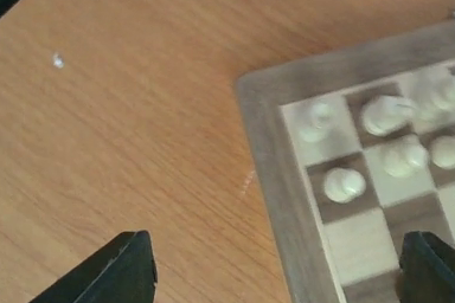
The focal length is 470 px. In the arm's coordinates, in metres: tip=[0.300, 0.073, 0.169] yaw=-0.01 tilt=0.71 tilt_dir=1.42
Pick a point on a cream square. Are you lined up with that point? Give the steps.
Cream square: at (361, 245)
Going straight down, the gripper lands at: (242, 235)
Error right in the image ≈ 0.057 m
Error up in the image ≈ -0.003 m
Image right, in the arm's axes = (cos(yaw), sin(yaw)) = (cos(-0.01), sin(-0.01)) = (1.000, -0.010)
Image up, in the arm's axes = (-sin(yaw), cos(yaw)) = (0.010, 1.000)
Move = error right × image right + error up × image up = 0.057 × (1.000, -0.010) + (-0.003) × (0.010, 1.000) = (0.057, -0.004) m
New position = tip + move = (0.300, 0.073) + (0.057, -0.004) = (0.357, 0.069) m
Length of the move = √(0.057² + (-0.004)²) = 0.057 m
Lined up (within 0.02 m)? 0.057 ≥ 0.02, so no
